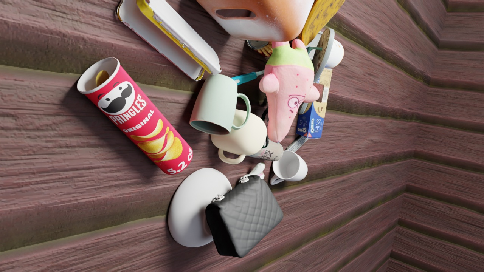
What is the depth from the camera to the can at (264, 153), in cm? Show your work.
Edges: (247, 155), (283, 150)
Physical span across the view ≈ 9.1 cm
Span in pixels = √((283 - 247)² + (155 - 150)²) = 36 px
Focal length ≈ 350 px
Depth = focal length · physical span / span in pixels = 350 · 9.1 / 36 = 88.5 cm
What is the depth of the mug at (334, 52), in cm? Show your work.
Edges: (310, 42), (341, 60)
Physical span across the view ≈ 10.2 cm
Span in pixels = √((341 - 310)² + (60 - 42)²) = 36 px
Depth = focal length · physical span / span in pixels = 350 · 10.2 / 36 = 99.2 cm
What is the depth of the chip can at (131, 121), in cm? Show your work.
Edges: (88, 68), (189, 163)
Physical span across the view ≈ 22.8 cm
Span in pixels = √((189 - 88)² + (163 - 68)²) = 139 px
Depth = focal length · physical span / span in pixels = 350 · 22.8 / 139 = 57.4 cm
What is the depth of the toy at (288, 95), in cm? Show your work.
Edges: (272, 42), (288, 132)
Physical span across the view ≈ 19.9 cm
Span in pixels = √((288 - 272)² + (132 - 42)²) = 91 px
Depth = focal length · physical span / span in pixels = 350 · 19.9 / 91 = 76.5 cm
